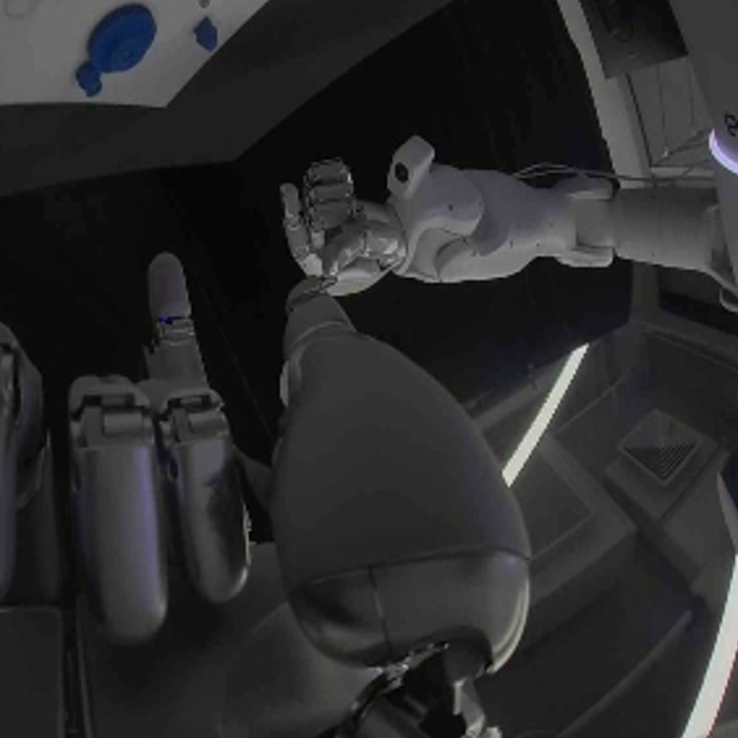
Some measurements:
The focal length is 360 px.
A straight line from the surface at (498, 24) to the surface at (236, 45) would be 129.1 cm long.
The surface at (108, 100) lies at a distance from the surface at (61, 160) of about 9.6 cm.
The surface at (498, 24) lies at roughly 112.4 cm from the camera.
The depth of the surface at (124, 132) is 32.7 cm.
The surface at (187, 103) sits 37.9 cm from the camera.
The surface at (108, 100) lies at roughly 24.8 cm from the camera.
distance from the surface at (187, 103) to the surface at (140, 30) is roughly 21.3 cm
